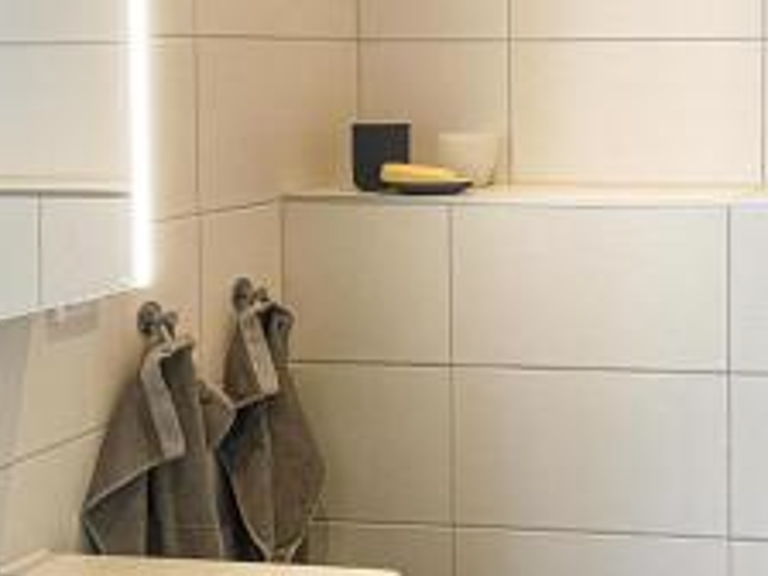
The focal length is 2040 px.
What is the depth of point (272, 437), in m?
2.75
